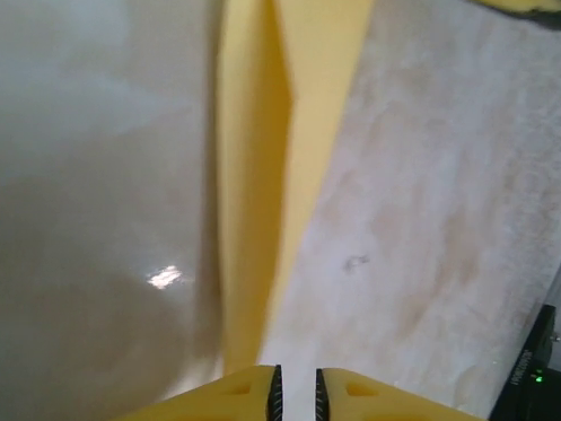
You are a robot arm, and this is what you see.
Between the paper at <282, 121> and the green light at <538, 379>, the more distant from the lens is the green light.
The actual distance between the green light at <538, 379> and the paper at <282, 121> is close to 361 mm.
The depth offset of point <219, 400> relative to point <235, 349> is -34 mm.
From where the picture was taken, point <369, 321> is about 158 mm away.
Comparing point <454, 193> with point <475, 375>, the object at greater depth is point <475, 375>.
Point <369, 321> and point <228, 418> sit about 98 mm from each other.
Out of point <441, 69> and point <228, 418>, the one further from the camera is point <441, 69>.
